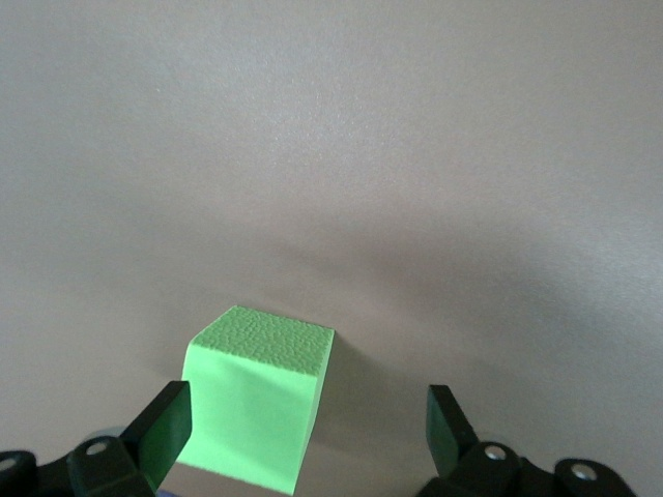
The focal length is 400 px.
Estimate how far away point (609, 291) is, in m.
0.204
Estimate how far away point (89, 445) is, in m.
0.104
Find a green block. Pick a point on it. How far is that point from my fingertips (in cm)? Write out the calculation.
Where the fingertips would meet: at (309, 404), depth ≈ 16.4 cm
Green block: at (254, 400), depth ≈ 16.7 cm
Forward = object depth - fingertip depth = 16.7 - 16.4 = 0.3 cm
Right of the fingertips ≈ -2.3 cm
Down from the fingertips ≈ -0.1 cm
Distance = √(forward² + right² + down²) = √(0.3² + (-2.3)² + (-0.1)²) = 2.3 cm
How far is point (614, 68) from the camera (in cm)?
18.7
